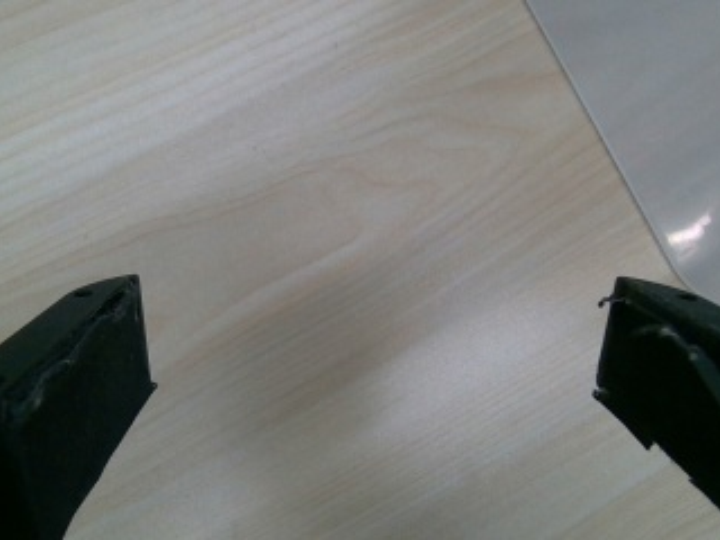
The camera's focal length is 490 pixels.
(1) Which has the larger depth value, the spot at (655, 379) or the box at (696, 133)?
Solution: The box at (696, 133).
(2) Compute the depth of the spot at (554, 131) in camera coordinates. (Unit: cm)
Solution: 18.3 centimeters.
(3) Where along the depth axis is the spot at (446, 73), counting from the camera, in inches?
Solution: 7.0 inches.
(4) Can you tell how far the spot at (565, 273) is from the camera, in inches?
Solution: 7.1 inches.
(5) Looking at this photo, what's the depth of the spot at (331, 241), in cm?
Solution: 16.9 centimeters.
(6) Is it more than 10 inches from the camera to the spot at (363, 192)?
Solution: Nope.
